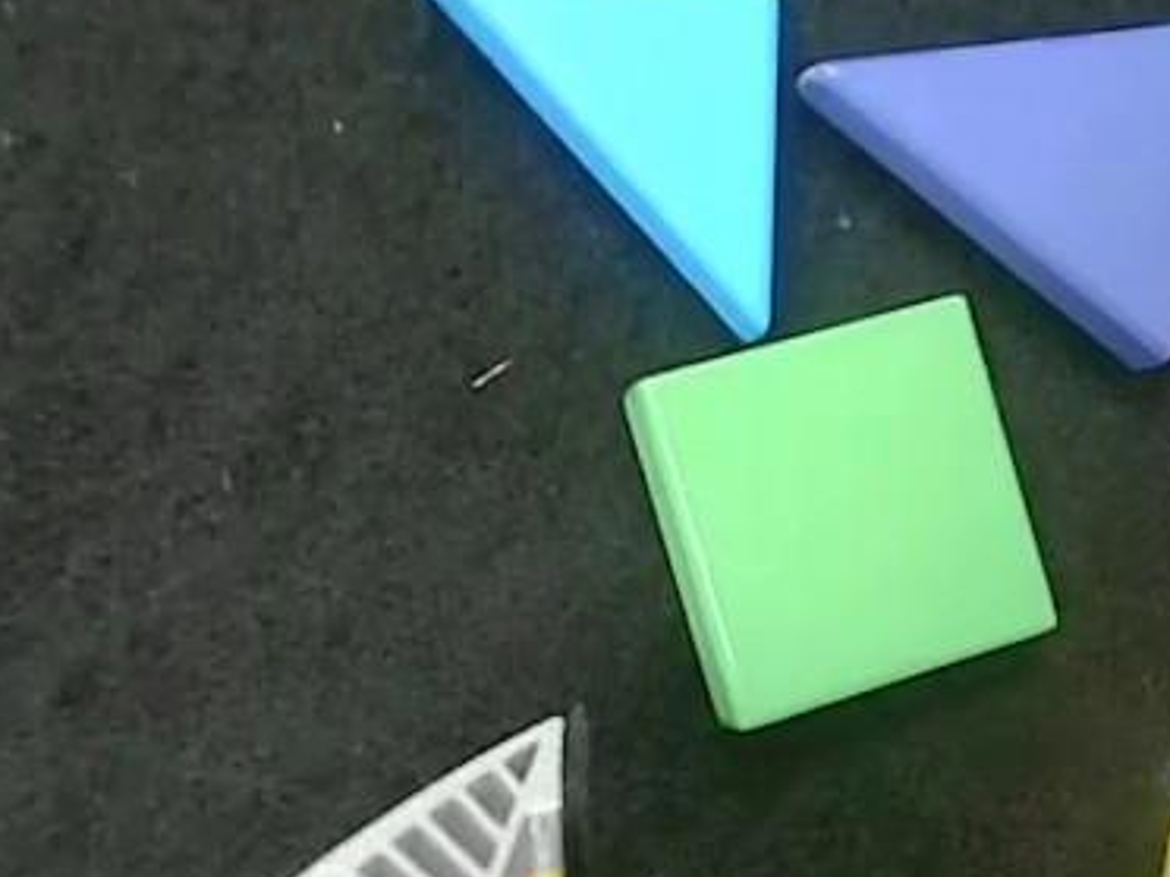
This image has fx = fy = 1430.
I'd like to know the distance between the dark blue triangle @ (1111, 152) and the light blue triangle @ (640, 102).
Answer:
Just about 4.8cm.
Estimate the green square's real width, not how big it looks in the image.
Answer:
Maybe 3.6cm.
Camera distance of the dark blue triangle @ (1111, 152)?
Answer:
Around 14.4cm.
